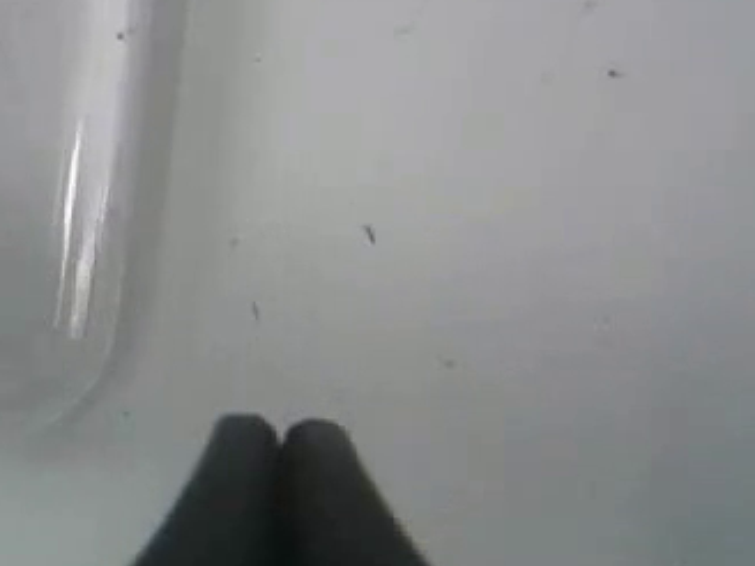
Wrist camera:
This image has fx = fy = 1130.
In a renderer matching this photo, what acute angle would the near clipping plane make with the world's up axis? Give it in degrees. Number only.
79
